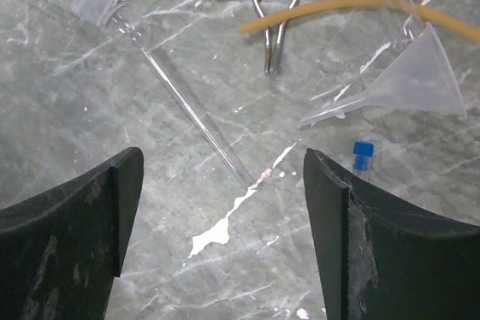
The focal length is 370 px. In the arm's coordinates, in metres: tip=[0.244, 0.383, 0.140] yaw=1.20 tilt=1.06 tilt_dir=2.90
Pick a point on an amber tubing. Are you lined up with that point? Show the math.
Amber tubing: at (370, 2)
Going straight down, the gripper lands at: (270, 169)
Gap right in the image ≈ 0.076 m
Gap up in the image ≈ 0.121 m
Image right, in the arm's axes = (cos(yaw), sin(yaw)) = (cos(1.20), sin(1.20)) = (0.362, 0.932)
Image up, in the arm's axes = (-sin(yaw), cos(yaw)) = (-0.932, 0.362)
Move = gap right * image right + gap up * image up = 0.076 * (0.362, 0.932) + 0.121 * (-0.932, 0.362) = (-0.085, 0.115) m
New position = tip + move = (0.244, 0.383) + (-0.085, 0.115) = (0.159, 0.498) m
Distance to move = sqrt((-0.085)^2 + 0.115^2) = 0.143 m
Lined up (within 0.02 m)? 0.143 >= 0.02, so no
